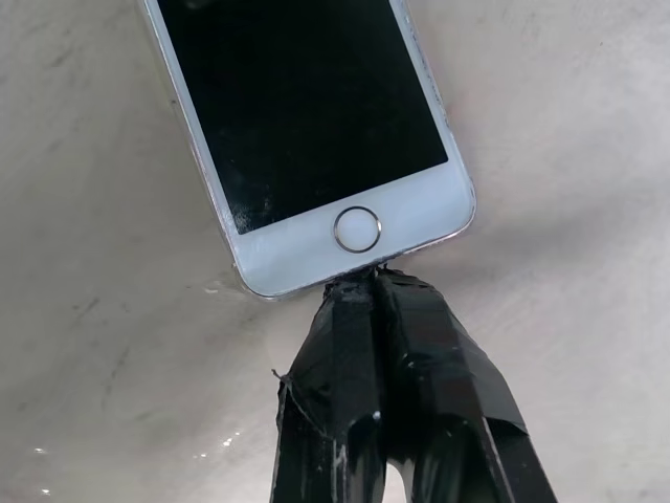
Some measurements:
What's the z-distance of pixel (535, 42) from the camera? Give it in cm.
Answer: 11.4
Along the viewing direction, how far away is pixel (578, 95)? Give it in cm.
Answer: 11.5
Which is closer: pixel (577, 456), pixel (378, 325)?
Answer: pixel (378, 325)
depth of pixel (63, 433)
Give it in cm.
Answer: 10.5
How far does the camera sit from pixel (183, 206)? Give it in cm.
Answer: 10.5
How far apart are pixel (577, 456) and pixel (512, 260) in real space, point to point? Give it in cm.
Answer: 6.1
